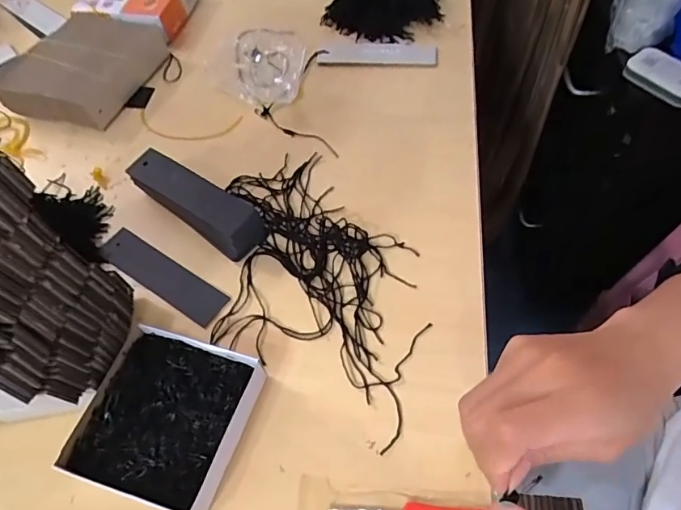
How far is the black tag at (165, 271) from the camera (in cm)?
40.1
